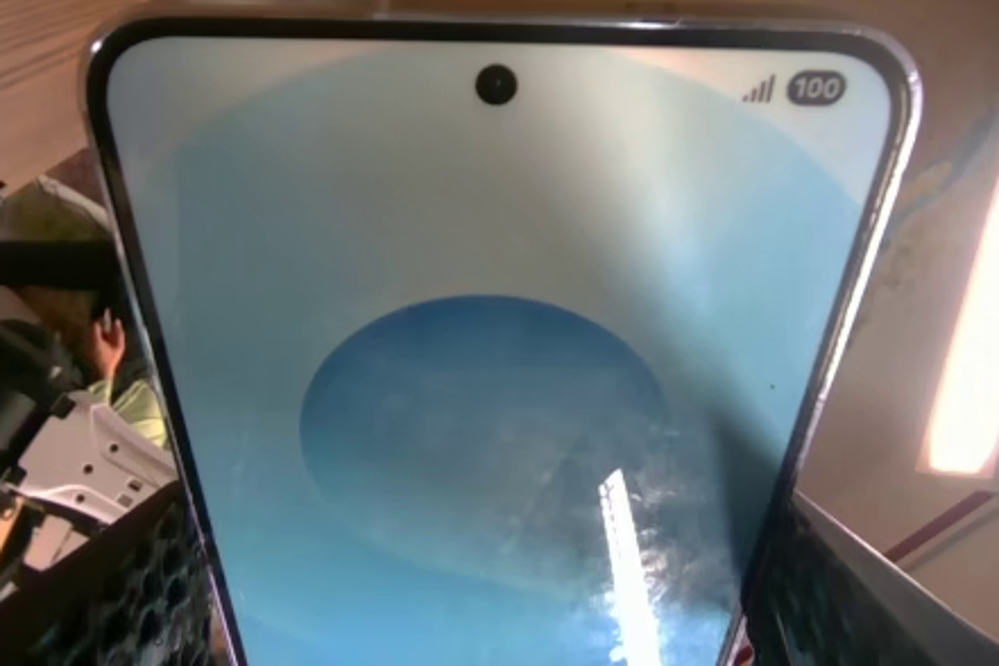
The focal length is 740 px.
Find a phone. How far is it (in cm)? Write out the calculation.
Location: (504, 225)
Edges: (141, 333), (846, 333)
Size in pixels = 846 - 141 = 705 px
Actual size ≈ 7.1 cm
Depth = focal length × actual size / size in pixels = 740 × 7.1 / 705 = 7.5 cm
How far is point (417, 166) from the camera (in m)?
0.067
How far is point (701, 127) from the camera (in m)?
0.065
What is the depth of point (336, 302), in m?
0.073
